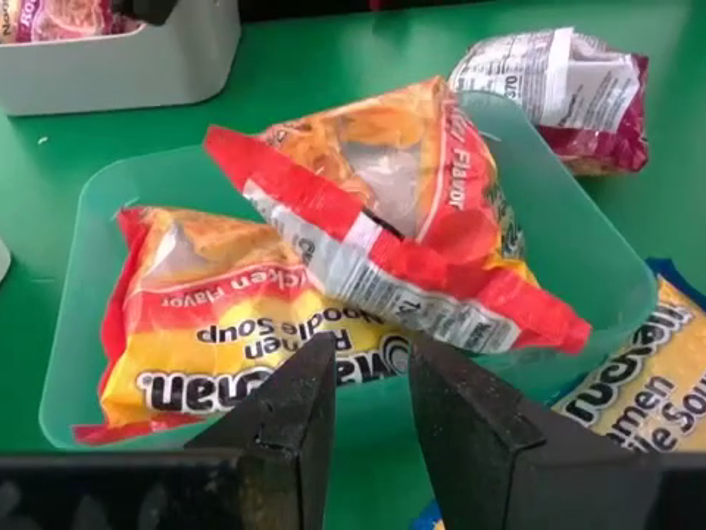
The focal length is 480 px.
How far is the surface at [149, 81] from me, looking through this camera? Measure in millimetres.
Looking through the camera, the surface at [149, 81] is about 325 mm away.
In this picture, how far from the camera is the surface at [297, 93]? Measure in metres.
The surface at [297, 93] has a depth from the camera of 0.345 m.
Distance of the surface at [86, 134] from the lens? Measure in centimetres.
The estimated depth of the surface at [86, 134] from the camera is 33.3 cm.
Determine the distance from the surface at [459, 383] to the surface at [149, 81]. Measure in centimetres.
distance from the surface at [459, 383] to the surface at [149, 81] is roughly 32.8 cm
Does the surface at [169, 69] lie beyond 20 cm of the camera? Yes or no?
Yes
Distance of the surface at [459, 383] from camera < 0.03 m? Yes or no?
No
